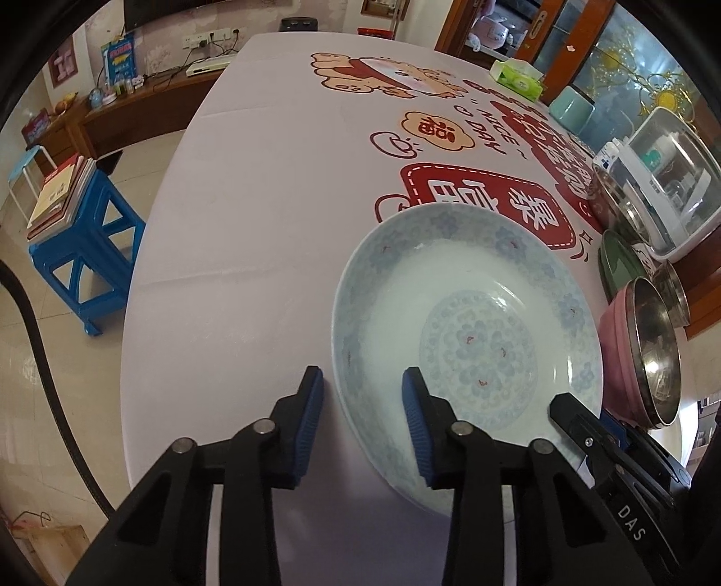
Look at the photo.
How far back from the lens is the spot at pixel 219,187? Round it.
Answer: 17 cm.
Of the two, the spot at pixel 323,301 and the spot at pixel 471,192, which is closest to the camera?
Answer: The spot at pixel 323,301.
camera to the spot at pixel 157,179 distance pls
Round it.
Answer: 107 cm.
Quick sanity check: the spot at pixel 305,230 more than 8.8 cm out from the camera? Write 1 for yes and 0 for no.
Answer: 1
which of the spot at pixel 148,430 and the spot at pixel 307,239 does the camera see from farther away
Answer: The spot at pixel 307,239.
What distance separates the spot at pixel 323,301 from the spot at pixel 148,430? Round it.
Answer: 12 cm.
